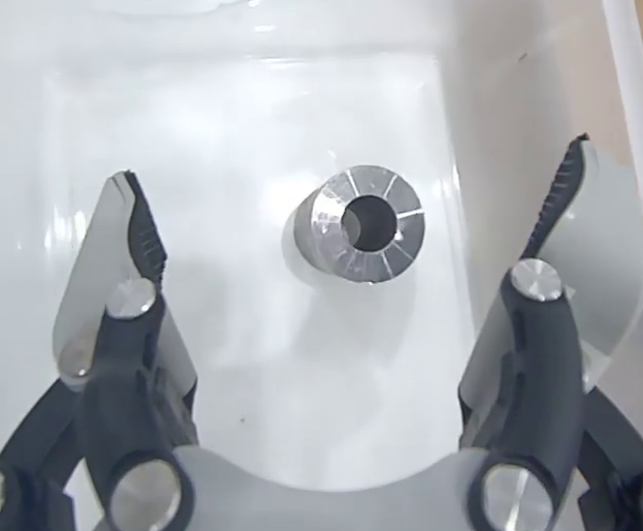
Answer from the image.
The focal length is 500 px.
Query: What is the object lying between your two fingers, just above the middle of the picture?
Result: A hollow metal cylinder
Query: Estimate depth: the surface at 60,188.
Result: roughly 0.192 m
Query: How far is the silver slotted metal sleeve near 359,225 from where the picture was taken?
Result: roughly 0.162 m
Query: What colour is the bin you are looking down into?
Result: The bin is white.
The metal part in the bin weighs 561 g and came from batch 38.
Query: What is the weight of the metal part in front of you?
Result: 561 g
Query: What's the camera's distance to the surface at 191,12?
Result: roughly 0.161 m
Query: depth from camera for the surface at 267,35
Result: roughly 0.185 m
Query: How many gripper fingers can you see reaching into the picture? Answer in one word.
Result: Two
